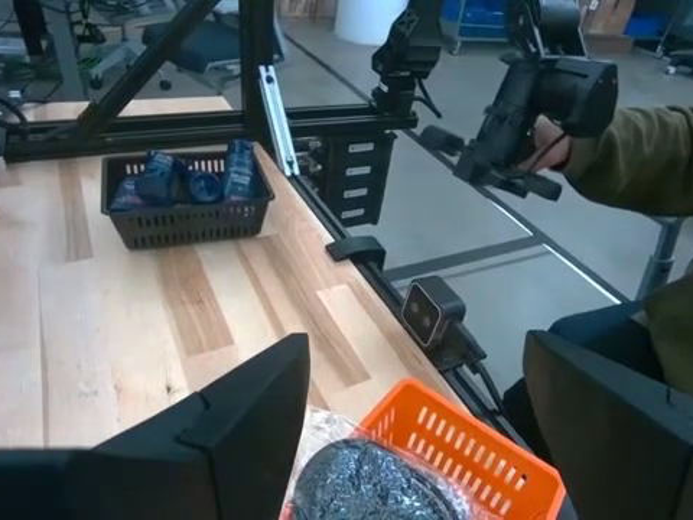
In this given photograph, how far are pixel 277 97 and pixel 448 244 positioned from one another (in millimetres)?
1455

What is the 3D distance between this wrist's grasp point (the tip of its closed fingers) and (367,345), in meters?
0.298

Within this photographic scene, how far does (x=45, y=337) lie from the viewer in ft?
1.240

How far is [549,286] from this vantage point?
183.4 cm

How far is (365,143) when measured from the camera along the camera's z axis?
0.780 m

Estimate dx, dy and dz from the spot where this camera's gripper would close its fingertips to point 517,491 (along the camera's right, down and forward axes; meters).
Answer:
(0.086, 0.121, 0.166)

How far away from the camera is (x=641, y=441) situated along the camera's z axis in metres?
0.064

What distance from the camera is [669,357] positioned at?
2.217 ft

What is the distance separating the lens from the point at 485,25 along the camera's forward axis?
4.616 meters

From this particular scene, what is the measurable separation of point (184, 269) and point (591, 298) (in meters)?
1.760

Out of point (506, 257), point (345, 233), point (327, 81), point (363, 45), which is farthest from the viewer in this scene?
point (363, 45)

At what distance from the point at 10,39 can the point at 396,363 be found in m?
2.964

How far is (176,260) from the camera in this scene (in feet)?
1.533

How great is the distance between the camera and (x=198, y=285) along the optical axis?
44.2 cm

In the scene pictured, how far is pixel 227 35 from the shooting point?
7.169 feet

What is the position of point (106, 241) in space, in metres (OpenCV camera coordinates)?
(-0.237, -0.018, 0.479)

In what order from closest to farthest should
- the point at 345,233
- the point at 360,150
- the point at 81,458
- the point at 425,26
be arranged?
the point at 81,458, the point at 345,233, the point at 425,26, the point at 360,150

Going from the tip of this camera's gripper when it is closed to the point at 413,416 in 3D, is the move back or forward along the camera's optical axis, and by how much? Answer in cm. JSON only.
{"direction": "forward", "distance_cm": 19.2}

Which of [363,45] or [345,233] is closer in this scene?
[345,233]

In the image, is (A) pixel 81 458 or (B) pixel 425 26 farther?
(B) pixel 425 26

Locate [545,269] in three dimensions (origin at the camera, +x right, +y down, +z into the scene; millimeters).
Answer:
(843, 40, 1925)

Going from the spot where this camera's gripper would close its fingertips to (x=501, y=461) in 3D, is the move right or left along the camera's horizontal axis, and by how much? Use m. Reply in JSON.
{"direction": "right", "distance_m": 0.077}

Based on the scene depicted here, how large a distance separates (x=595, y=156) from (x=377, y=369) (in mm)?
339

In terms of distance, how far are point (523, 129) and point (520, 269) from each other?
1.615m

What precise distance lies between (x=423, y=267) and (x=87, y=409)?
62.38 inches

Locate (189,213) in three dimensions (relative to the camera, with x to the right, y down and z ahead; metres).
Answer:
(-0.148, -0.045, 0.456)

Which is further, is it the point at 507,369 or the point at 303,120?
the point at 507,369
